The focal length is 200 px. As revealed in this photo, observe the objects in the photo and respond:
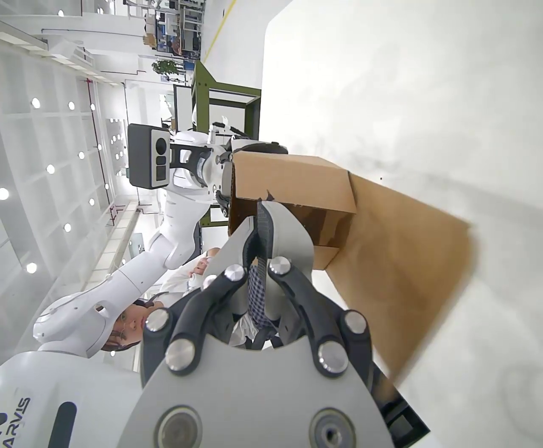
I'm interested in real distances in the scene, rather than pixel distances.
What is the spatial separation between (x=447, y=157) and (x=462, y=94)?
0.060m

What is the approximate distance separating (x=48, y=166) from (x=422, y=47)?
18.463 feet

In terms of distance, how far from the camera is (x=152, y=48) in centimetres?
391.3

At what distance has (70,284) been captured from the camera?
12.769 ft

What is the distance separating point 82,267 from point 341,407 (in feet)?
20.018

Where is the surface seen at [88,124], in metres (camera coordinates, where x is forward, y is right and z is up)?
(4.899, -4.585, 2.235)

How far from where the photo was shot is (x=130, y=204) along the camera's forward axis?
589.5cm

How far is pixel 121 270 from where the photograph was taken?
0.475 meters

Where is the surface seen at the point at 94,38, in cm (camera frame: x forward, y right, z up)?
(346.7, -329.4, 329.7)

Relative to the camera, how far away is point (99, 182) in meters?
5.315

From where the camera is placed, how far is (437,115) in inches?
8.03

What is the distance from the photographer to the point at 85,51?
150.49 inches

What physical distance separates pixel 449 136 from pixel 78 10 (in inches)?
258.93

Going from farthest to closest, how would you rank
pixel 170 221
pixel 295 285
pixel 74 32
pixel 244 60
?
pixel 74 32 → pixel 244 60 → pixel 170 221 → pixel 295 285

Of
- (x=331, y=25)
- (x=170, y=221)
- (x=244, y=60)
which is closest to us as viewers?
(x=331, y=25)

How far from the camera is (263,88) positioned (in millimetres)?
587

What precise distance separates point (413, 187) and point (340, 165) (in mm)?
129

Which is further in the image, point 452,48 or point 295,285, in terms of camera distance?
point 452,48

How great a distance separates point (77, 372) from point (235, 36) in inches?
127.30

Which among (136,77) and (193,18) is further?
(136,77)

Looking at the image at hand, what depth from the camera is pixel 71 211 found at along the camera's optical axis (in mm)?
4212

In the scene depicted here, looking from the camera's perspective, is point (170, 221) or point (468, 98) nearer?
point (468, 98)

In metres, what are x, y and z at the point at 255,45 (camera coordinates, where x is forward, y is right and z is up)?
(1.941, -0.123, 1.646)
